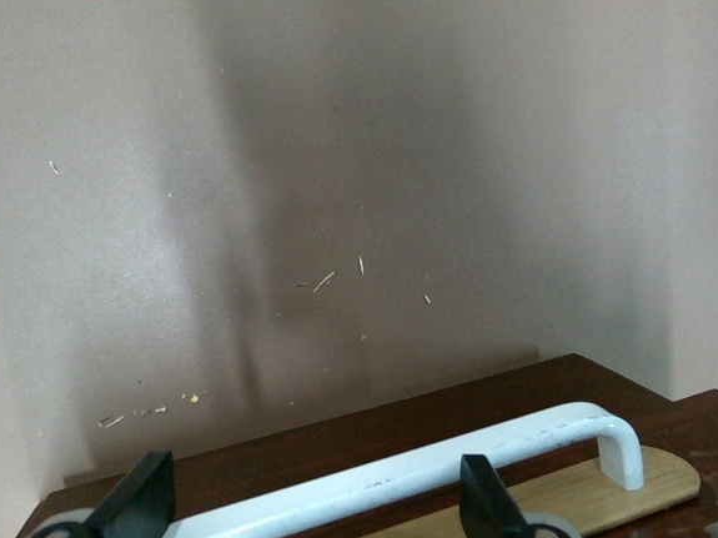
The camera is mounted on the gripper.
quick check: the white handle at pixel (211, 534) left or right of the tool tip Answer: left
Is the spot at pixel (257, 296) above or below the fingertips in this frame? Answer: above
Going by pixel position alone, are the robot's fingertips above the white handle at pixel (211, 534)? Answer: yes
